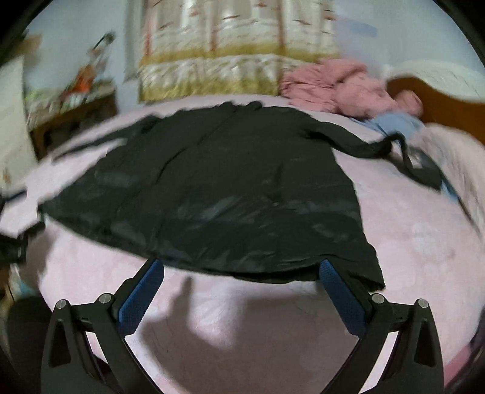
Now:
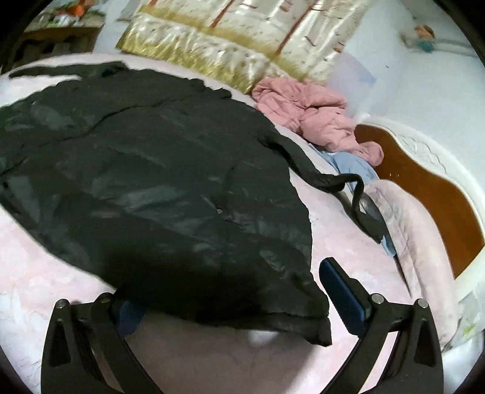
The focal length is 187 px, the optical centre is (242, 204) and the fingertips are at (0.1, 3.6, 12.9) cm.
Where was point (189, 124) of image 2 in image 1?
[235, 144]
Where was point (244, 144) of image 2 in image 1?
[286, 144]
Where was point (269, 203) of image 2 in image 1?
[315, 186]
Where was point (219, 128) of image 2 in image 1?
[261, 138]
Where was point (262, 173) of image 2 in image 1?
[306, 163]
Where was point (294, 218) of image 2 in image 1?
[340, 192]
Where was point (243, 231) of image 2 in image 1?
[297, 213]
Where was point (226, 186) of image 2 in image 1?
[277, 184]
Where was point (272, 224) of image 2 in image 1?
[320, 201]
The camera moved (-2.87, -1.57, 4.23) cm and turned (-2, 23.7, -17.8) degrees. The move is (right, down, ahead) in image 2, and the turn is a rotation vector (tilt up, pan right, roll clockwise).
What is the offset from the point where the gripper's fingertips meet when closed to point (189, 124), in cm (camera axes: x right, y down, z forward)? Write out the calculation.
Same point in image 1: (235, 144)
Lens distortion: too large to triangulate
Depth ≈ 26.1 cm
Right of the camera ≈ -8.0 cm
Down from the camera ≈ -12.3 cm
From the fingertips = (right, down, depth) - fingertips = (-8.0, -12.3, 26.1) - (0.1, 3.6, 12.9) = (-8.1, -15.9, 13.2) cm
Between the fingers? no
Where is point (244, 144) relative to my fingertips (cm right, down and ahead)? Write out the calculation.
Same point in image 1: (286, 144)
Lens distortion: too large to triangulate
Depth ≈ 31.6 cm
Right of the camera ≈ 0.3 cm
Down from the camera ≈ -10.5 cm
From the fingertips = (right, down, depth) - fingertips = (0.3, -10.5, 31.6) - (0.1, 3.6, 12.9) = (0.2, -14.1, 18.7) cm
Between the fingers? no
